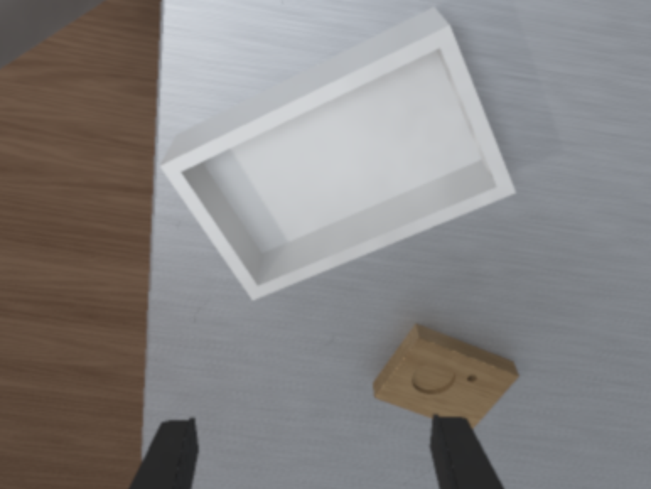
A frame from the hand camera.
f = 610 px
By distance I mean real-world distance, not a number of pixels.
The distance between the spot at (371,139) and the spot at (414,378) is 7 inches.
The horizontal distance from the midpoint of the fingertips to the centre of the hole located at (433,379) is 7 inches.
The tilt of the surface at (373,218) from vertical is 0 degrees.
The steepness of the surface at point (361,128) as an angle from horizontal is 0 degrees.
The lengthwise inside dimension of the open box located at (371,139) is 5 inches.
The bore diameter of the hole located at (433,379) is 1 inch.
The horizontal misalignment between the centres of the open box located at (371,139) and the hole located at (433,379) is 7 inches.
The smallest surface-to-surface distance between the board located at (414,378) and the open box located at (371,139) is 4 inches.
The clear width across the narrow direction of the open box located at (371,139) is 3 inches.
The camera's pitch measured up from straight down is 33 degrees.
